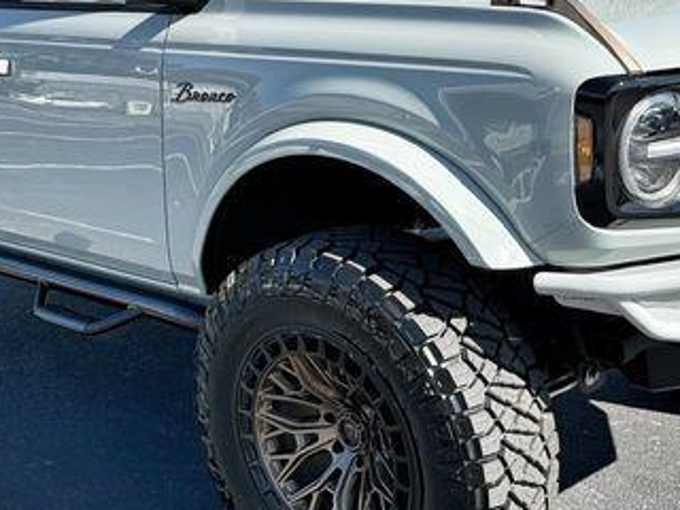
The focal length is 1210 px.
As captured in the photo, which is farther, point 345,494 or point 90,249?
point 90,249

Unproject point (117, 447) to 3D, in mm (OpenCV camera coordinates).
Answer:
(-732, 633, 4017)

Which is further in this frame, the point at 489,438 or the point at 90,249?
the point at 90,249

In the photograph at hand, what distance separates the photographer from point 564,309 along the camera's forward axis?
2.79 m

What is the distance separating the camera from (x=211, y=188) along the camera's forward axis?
313 cm

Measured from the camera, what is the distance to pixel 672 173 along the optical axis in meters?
2.53

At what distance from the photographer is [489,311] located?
2.70 metres

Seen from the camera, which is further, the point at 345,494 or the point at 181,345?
the point at 181,345

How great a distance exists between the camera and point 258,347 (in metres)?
2.94

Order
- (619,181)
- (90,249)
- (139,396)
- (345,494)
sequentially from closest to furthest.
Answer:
(619,181), (345,494), (90,249), (139,396)

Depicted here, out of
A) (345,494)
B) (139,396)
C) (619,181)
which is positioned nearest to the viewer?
(619,181)

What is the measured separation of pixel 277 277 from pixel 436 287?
0.39 metres

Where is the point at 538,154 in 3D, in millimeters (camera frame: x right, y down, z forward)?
(404, -206, 2460)

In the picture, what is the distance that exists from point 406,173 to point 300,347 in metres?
0.53

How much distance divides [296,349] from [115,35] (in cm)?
108

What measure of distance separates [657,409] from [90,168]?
2.08 metres

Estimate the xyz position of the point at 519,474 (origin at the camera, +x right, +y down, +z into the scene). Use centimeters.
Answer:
(39, 47, 263)

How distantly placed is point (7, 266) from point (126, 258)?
73 cm

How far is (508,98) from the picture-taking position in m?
2.49

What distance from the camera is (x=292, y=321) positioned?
283cm

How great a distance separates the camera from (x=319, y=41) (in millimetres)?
2850

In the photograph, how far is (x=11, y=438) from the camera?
4.13 m

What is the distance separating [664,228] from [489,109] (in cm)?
44
